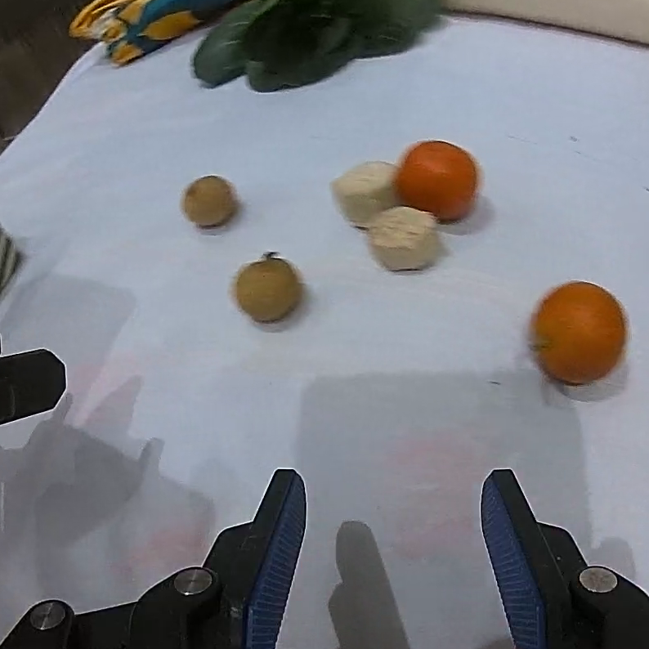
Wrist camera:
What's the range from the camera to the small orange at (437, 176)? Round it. I'd say 0.18 metres.
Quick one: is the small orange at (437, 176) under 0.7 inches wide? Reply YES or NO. NO.
